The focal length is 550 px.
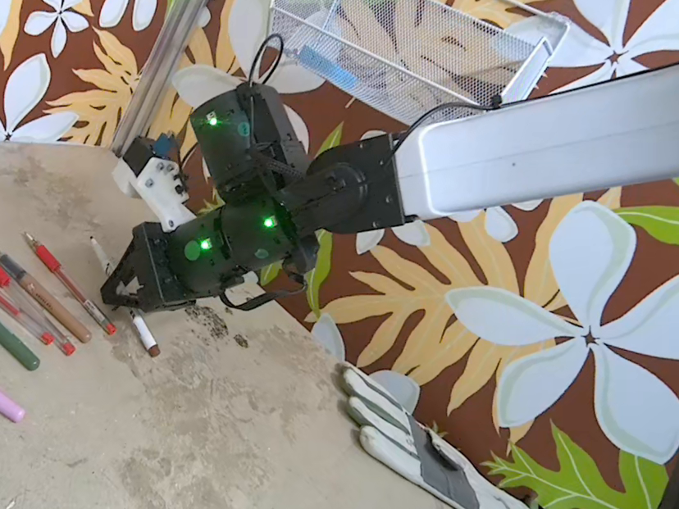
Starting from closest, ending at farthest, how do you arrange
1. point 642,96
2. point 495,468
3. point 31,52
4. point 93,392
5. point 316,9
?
point 642,96
point 93,392
point 31,52
point 316,9
point 495,468

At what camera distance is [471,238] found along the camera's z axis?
72.5 cm

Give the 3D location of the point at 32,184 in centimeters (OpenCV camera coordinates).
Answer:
(-35.4, -7.8, 57.4)

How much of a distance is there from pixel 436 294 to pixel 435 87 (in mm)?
259

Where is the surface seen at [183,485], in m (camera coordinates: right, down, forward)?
(-0.115, 0.160, 0.390)

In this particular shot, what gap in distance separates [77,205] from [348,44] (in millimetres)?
346

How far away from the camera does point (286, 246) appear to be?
1.359ft

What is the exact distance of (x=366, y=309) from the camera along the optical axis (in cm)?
77.9

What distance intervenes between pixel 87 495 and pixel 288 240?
21.5 cm

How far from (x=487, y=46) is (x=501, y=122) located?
0.362m

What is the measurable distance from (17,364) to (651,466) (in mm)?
657

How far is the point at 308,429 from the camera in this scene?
0.552 metres

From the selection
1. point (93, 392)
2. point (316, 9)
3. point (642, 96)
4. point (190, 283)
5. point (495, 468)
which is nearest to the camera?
point (642, 96)

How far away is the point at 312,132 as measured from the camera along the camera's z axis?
30.49 inches

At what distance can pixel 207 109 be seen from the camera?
403mm

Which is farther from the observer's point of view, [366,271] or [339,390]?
[366,271]

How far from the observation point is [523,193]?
37.0cm

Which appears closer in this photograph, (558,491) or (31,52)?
(31,52)

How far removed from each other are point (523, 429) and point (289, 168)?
1.580ft

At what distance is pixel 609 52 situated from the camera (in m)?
0.658

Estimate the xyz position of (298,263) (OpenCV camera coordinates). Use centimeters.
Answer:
(-3.5, 0.7, 42.5)

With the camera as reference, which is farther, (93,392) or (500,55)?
(500,55)

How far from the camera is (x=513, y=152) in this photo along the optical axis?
14.40 inches
